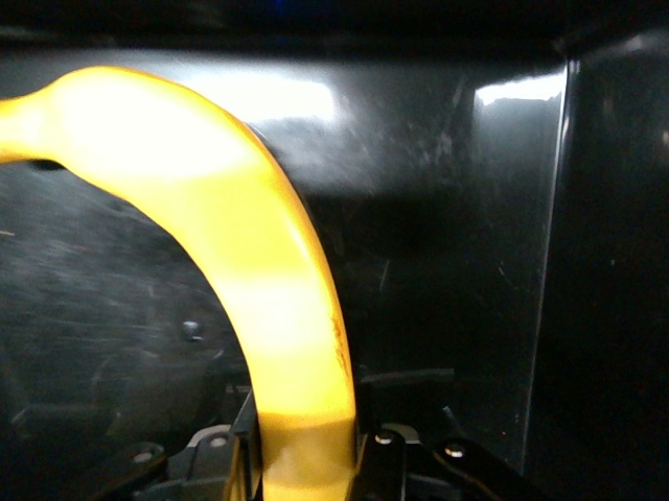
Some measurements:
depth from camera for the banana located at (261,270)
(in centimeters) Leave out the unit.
10.5
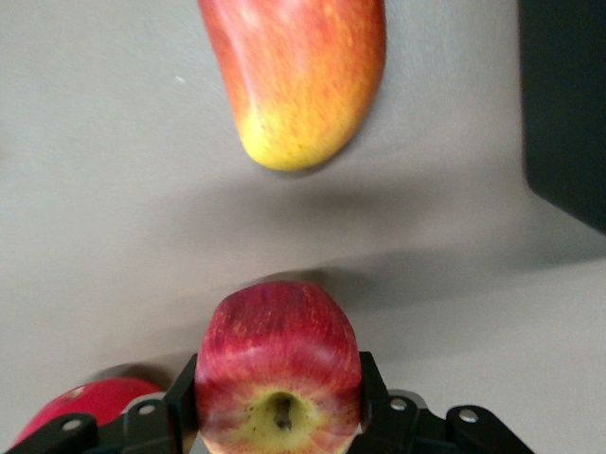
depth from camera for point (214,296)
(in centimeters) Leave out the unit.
19.3
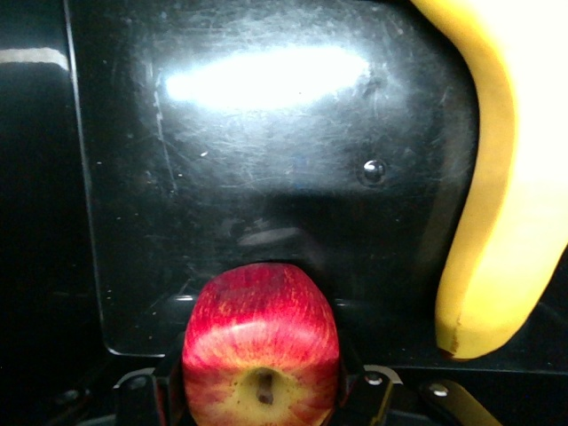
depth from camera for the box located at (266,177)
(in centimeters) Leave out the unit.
17.3
